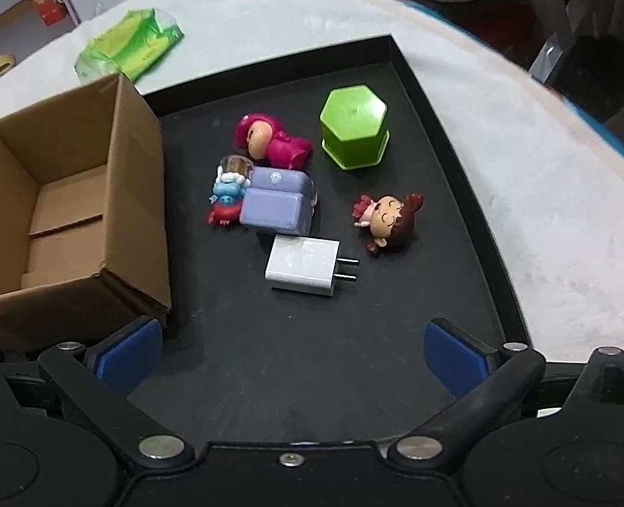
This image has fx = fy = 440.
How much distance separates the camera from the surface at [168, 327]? 0.301 m.
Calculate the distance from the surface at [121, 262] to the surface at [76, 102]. 0.168 m.
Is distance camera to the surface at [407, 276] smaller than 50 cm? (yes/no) Yes.
